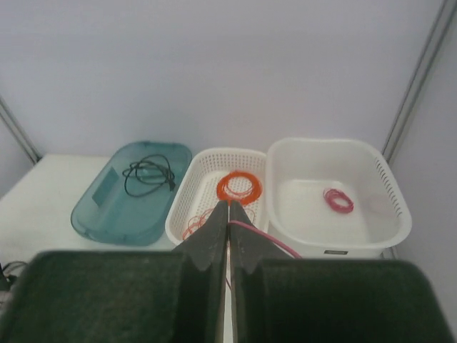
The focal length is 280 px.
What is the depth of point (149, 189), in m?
0.855
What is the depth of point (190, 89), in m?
0.759
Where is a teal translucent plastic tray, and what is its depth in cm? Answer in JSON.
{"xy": [108, 216], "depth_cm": 79.0}
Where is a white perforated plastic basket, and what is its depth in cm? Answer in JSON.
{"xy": [196, 196], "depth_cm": 81.4}
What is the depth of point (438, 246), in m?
0.537
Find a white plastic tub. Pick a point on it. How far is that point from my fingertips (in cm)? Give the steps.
Where the fingertips would meet: pixel (226, 208), depth ≈ 14.9 cm
White plastic tub: pixel (303, 167), depth ≈ 82.0 cm
Ahead = object depth − fingertip depth = 82.0 − 14.9 = 67.1 cm
Right of the fingertips ≈ 22.1 cm
Down from the fingertips ≈ -4.0 cm
Total distance = √(ahead² + right² + down²) = √(67.1² + 22.1² + (-4.0)²) = 70.8 cm
